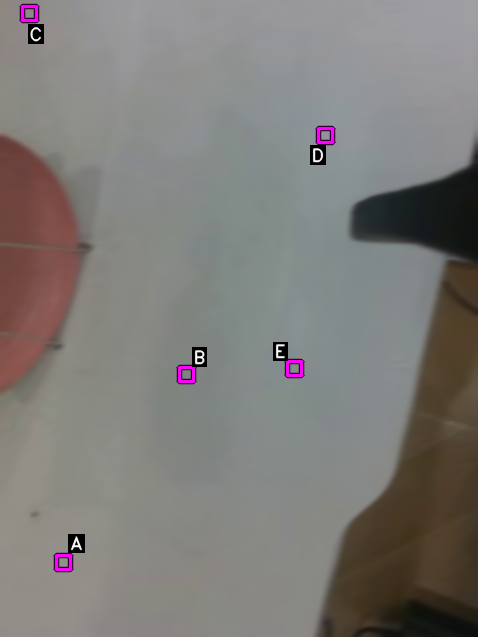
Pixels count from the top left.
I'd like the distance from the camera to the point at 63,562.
48.5 centimetres
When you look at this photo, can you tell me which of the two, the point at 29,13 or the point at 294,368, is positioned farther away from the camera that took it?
the point at 29,13
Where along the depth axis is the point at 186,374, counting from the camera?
45.6 centimetres
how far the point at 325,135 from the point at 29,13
29.9 centimetres
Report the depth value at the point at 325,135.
42.7 centimetres
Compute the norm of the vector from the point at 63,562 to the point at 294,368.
24.6 centimetres
